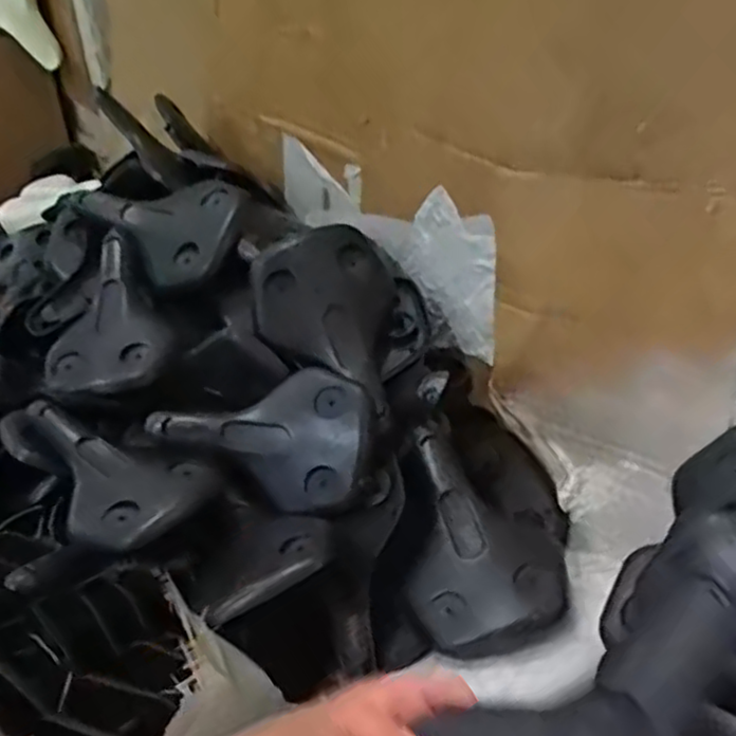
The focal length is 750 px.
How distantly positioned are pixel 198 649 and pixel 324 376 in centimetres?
33.9

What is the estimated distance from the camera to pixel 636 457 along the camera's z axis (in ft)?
2.597

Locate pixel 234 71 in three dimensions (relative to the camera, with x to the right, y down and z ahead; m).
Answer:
(-0.195, -0.417, 1.157)

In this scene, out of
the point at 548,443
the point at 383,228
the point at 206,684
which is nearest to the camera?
the point at 206,684

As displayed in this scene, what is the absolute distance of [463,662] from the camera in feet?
2.415

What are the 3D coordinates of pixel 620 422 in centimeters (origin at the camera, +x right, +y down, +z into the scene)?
(26.2, 6.1, 80.1)

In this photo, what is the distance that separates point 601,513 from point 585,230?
0.985 feet

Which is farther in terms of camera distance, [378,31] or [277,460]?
[378,31]

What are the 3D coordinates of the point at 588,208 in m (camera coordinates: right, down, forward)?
(0.194, -0.135, 0.709)

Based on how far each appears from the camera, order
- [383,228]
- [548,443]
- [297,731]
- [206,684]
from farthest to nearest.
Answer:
[383,228]
[548,443]
[206,684]
[297,731]

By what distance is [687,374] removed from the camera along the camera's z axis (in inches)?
28.68

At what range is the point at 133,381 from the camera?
91.6 cm

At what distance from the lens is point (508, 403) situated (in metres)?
0.885

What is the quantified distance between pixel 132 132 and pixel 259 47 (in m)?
0.240

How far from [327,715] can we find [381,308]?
24.17 inches

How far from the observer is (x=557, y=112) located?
0.822 m

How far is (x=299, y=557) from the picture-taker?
72.6 cm

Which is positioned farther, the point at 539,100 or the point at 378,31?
the point at 378,31

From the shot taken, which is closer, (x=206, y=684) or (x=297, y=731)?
(x=297, y=731)

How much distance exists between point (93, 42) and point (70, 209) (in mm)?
649

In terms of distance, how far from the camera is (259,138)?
1233 mm

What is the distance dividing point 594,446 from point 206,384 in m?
0.461

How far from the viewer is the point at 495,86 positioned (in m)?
1.043
